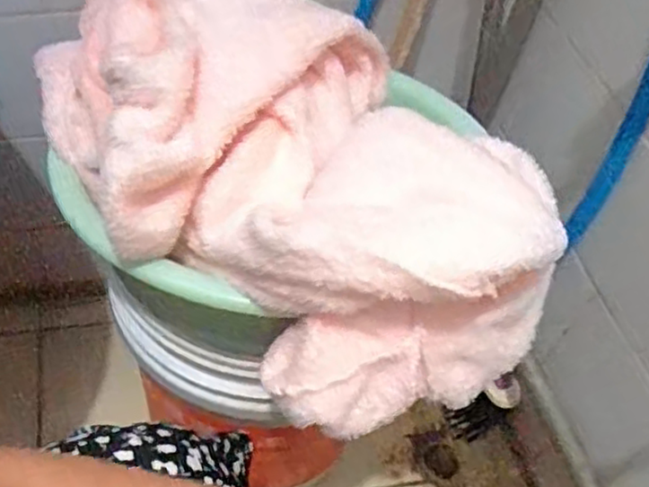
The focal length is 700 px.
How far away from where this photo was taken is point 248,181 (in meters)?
0.452

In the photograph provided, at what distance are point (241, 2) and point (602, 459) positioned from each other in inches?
21.33

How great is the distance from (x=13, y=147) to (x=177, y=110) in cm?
43.9

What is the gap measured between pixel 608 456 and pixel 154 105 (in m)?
0.549

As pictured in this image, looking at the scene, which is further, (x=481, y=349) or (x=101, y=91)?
(x=101, y=91)

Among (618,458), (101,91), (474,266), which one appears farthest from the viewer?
(618,458)

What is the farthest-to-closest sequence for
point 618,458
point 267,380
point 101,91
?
point 618,458, point 101,91, point 267,380

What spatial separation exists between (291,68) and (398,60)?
1.030 feet

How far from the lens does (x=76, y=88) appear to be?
1.699ft

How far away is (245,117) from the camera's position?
0.462 metres

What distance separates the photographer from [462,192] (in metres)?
0.397

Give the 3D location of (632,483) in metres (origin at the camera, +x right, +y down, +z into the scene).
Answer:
(0.285, 0.225, 0.680)

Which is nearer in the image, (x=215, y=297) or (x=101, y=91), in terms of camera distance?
(x=215, y=297)

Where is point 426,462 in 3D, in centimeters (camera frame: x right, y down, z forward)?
(12.9, 27.8, 89.7)

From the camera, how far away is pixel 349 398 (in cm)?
41.6

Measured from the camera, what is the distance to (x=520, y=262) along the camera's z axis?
1.241ft

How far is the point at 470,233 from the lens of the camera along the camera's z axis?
0.380 meters

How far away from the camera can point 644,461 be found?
0.675 m

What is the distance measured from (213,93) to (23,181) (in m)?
0.479

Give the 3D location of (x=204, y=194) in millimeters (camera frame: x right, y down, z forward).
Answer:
(-78, -32, 453)

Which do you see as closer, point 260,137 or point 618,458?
point 260,137

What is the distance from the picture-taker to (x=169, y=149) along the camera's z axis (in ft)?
1.399

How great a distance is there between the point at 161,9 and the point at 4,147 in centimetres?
39.3
